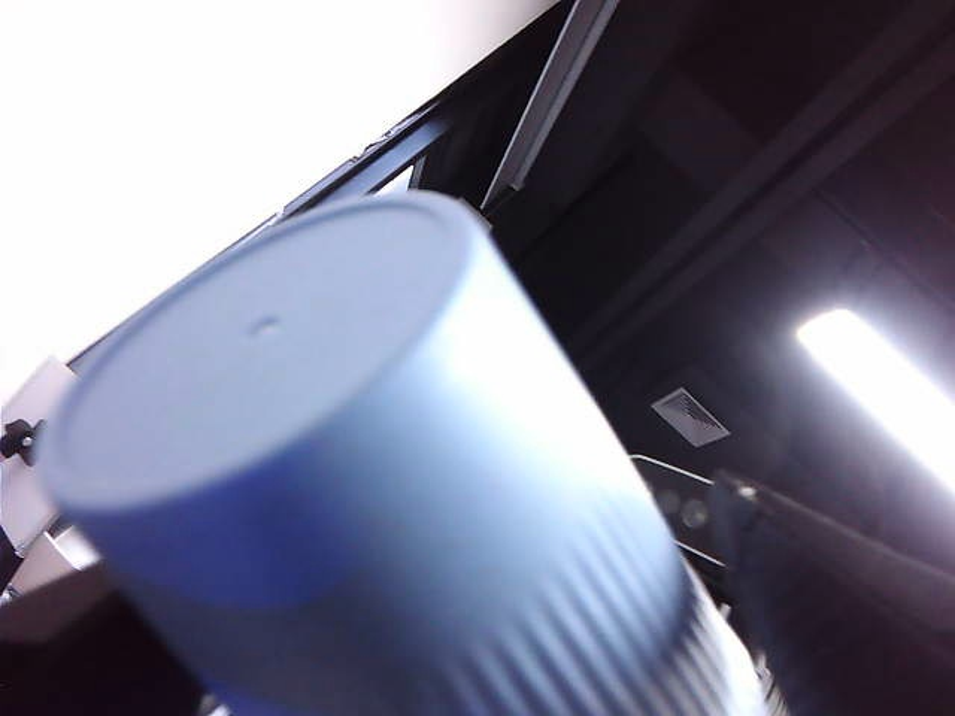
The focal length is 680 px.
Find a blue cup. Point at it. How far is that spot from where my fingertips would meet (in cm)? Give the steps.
Where the fingertips would meet: at (488, 495), depth ≈ 13.3 cm
Blue cup: at (375, 494), depth ≈ 6.8 cm
Forward = object depth - fingertip depth = 6.8 - 13.3 = -6.5 cm
Right of the fingertips ≈ -1.1 cm
Down from the fingertips ≈ -1.3 cm
Straight-line distance = √(forward² + right² + down²) = √((-6.5)² + (-1.1)² + (-1.3)²) = 6.7 cm
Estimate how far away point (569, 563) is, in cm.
7.9
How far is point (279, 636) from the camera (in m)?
0.073
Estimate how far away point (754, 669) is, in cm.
10.2
